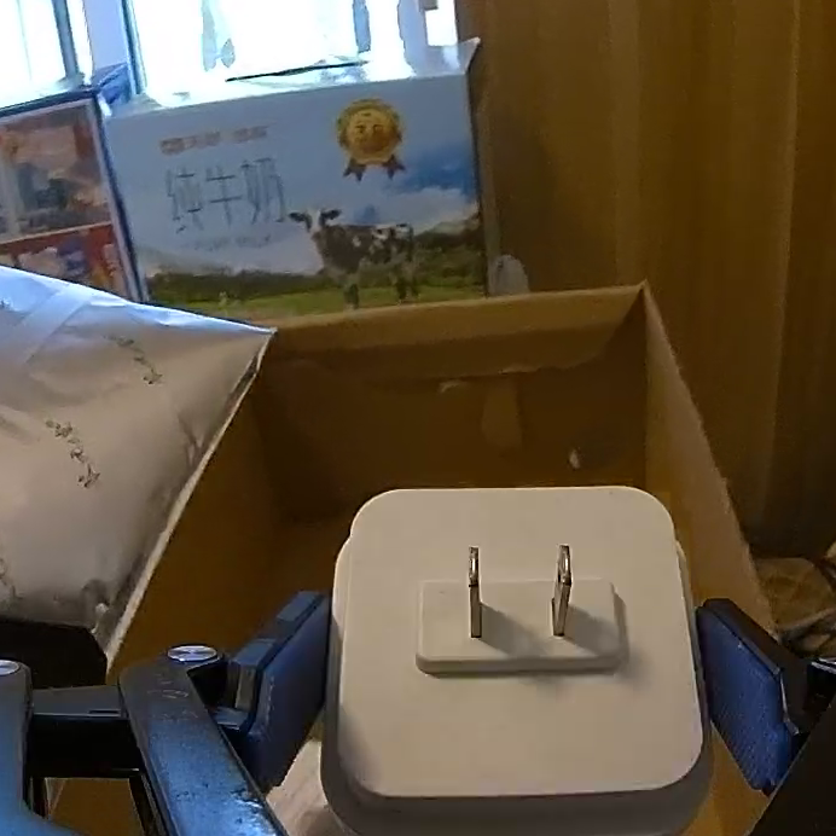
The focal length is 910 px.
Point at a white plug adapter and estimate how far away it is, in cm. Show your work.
Pixel: (547, 732)
Endpoints: (329, 679), (699, 672)
Span in the image = √((699 − 329)² + (679 − 672)²) = 370 px
True span ≈ 5.0 cm
Depth = focal length × true span / span in the image = 910 × 5.0 / 370 = 12.3 cm
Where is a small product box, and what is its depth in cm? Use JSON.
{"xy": [10, 186], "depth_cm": 61.1}
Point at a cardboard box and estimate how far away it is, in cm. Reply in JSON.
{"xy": [332, 186], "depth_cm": 62.4}
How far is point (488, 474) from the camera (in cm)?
48.8
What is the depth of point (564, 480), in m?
0.49
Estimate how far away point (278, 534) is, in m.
0.48
